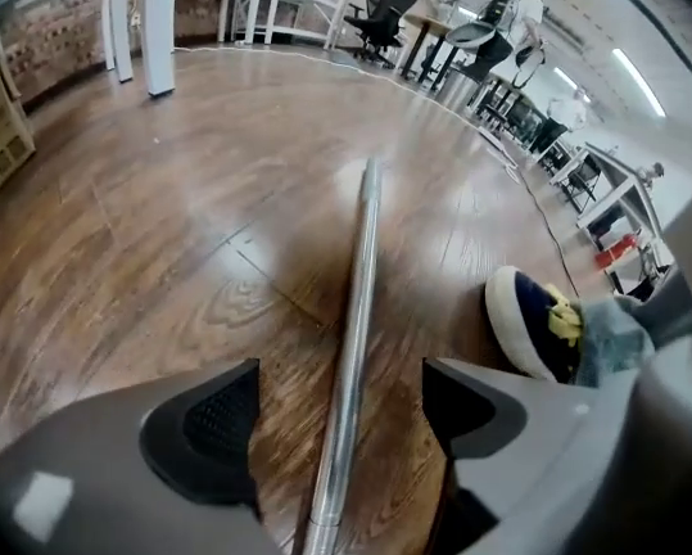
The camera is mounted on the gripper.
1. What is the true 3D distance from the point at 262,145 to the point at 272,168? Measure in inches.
2.4
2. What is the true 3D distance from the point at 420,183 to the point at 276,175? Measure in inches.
9.1
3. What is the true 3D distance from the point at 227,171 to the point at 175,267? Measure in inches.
5.2
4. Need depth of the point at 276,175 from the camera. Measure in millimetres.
204
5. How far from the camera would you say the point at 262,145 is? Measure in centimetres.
22.5
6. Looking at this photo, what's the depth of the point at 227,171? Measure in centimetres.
18.8
